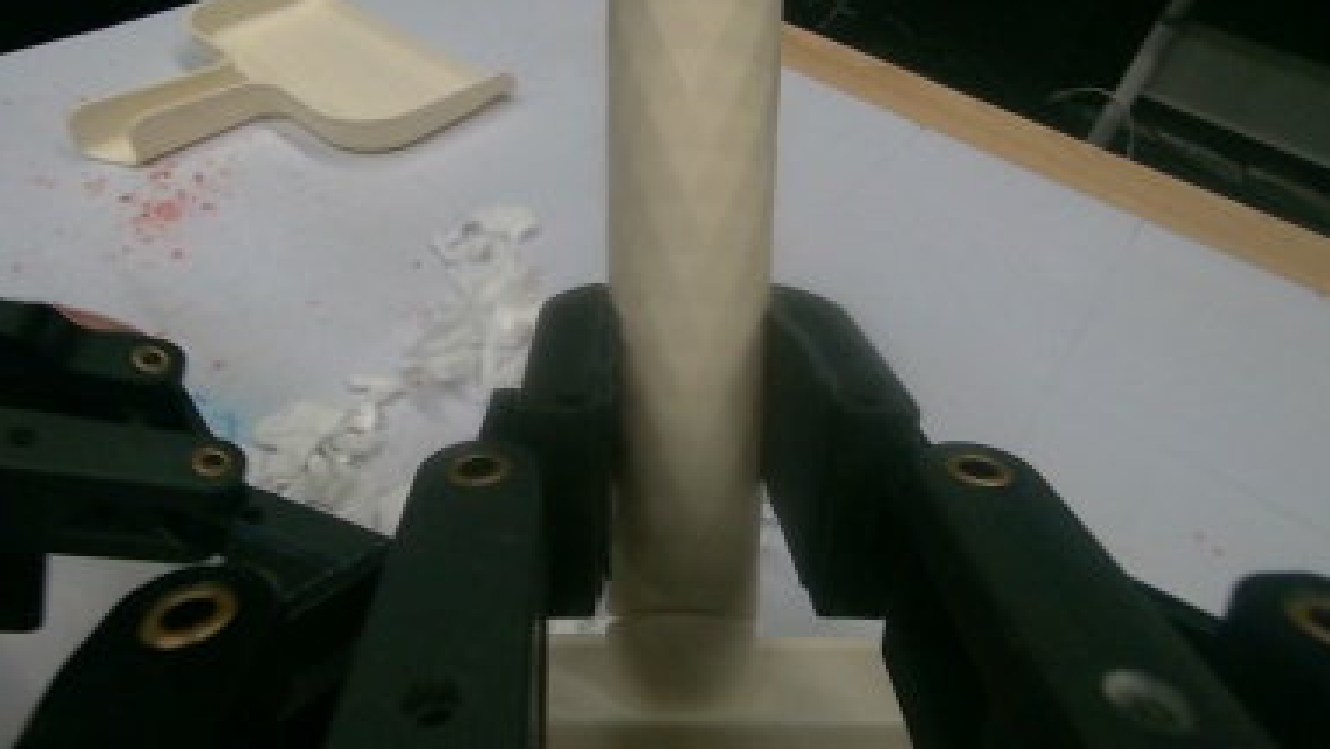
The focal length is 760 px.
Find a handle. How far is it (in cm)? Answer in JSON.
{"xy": [691, 173], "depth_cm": 9.0}
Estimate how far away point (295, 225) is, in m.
0.328
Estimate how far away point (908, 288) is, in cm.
33.1
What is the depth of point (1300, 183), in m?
1.339
